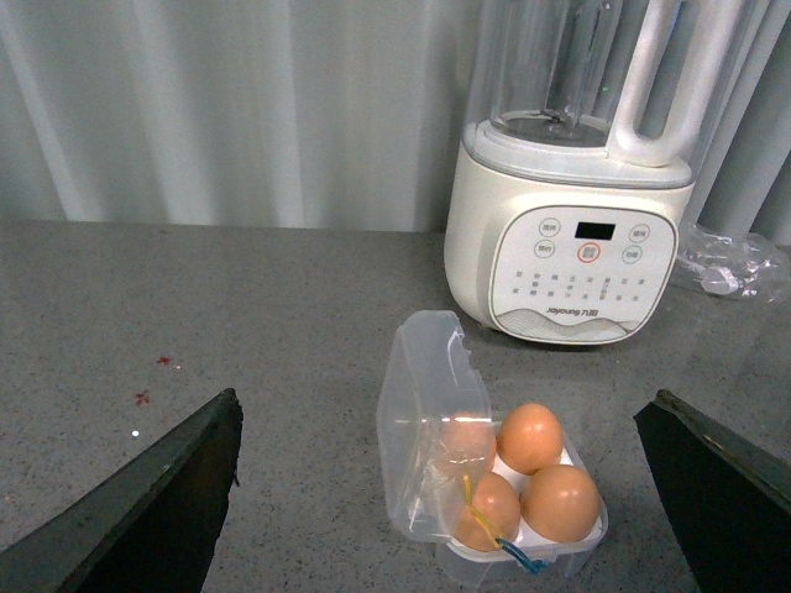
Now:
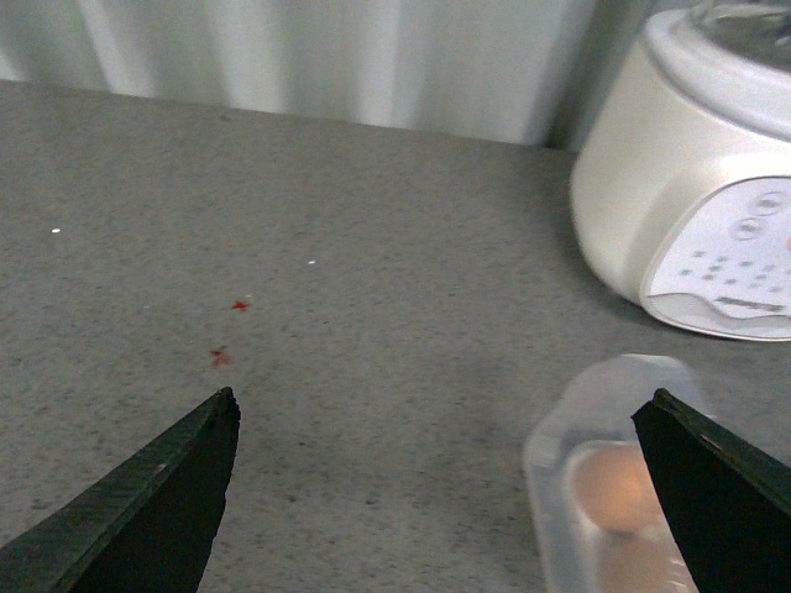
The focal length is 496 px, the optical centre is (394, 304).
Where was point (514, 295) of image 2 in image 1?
hidden
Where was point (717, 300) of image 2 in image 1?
[548, 312]
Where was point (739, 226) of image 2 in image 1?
[537, 247]
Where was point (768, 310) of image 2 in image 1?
[588, 315]
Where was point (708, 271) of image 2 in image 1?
[531, 287]
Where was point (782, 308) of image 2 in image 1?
[597, 311]
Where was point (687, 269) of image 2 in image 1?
[516, 288]
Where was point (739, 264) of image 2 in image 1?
[550, 279]
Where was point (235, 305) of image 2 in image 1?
[160, 360]
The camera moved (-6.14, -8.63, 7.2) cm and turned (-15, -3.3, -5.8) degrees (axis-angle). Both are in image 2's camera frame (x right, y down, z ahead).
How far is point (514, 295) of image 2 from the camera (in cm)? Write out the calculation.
In image 1: hidden, so can't triangulate
Estimated depth ~ 39.9 cm
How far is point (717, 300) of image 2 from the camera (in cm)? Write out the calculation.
In image 1: (548, 312)
Lens distortion: small
Corrected for the turn = (548, 312) rotated by (15, 3.3, 5.8) degrees = (590, 197)
Parallax in x = 590 - 717 = -127 px
Pixels from centre = 590 - 394 = 196 px
Depth = (focal length * move right - pixels from centre * move ahead) / parallax = (496 * (-6.14) - 196 * 7.2) / (-127) = (-3045.44 - 1411.2) / (-127) = -4456.64 / (-127) = 35.1 cm
